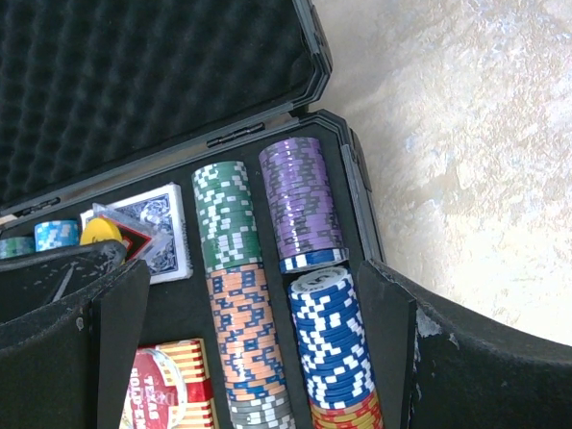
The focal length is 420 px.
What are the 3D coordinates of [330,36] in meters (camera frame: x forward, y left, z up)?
(0.318, -0.032, 0.133)

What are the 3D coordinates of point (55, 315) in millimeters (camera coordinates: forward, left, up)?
(89, 52, -22)

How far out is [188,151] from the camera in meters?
0.30

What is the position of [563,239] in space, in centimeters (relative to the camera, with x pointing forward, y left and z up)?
(25.3, -16.2, -1.5)

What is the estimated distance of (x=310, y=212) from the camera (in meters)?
0.24

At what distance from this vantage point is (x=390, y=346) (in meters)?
0.12

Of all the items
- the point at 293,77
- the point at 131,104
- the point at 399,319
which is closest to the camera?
the point at 399,319

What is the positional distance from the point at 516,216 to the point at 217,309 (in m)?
0.19

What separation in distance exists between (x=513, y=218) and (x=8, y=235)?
1.266 feet

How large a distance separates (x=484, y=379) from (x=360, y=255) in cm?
17.1

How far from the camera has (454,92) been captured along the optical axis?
0.28 metres

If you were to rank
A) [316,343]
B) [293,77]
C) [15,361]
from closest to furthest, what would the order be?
1. [15,361]
2. [316,343]
3. [293,77]

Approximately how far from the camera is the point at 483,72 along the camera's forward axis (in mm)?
278

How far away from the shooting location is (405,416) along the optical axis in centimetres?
10.8

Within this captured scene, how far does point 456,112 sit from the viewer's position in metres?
0.28

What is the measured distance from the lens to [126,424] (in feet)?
0.90

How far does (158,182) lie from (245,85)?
0.303ft

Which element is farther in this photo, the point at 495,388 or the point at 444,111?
the point at 444,111

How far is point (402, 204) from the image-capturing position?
28.7cm

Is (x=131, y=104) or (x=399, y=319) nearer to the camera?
(x=399, y=319)

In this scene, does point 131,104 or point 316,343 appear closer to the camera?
point 316,343

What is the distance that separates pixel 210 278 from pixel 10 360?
193 millimetres

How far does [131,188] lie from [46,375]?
246 millimetres
